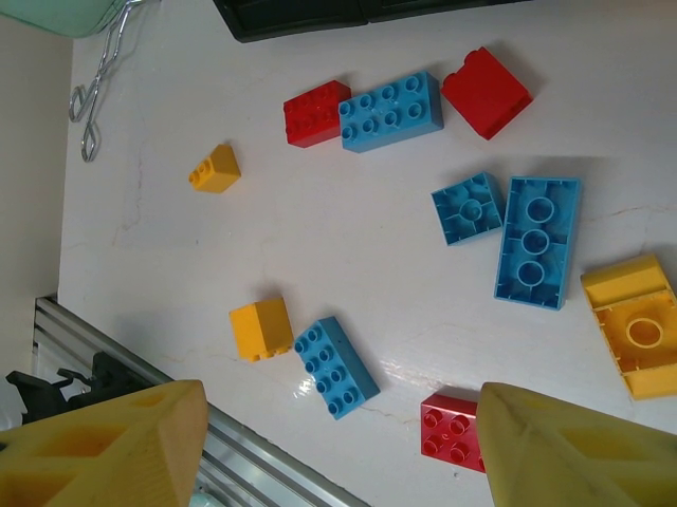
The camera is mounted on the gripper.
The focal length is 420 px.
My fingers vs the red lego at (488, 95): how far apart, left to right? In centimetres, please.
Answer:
right by 7.9 centimetres
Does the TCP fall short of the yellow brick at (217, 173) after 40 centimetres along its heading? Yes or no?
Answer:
no
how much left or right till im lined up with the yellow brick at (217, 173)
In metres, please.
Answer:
left by 0.102 metres
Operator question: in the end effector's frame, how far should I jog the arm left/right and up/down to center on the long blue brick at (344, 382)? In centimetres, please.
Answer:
right by 0.2 centimetres / down by 13.1 centimetres
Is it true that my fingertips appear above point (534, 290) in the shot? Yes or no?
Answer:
no
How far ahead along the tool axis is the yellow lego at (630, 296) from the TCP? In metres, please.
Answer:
0.089 metres
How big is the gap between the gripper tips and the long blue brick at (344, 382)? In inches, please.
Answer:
7.6 inches
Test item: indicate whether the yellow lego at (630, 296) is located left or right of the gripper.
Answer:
right
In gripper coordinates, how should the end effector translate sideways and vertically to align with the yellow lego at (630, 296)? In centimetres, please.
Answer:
right by 13.0 centimetres / down by 2.8 centimetres
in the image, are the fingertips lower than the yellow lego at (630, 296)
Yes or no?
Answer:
yes
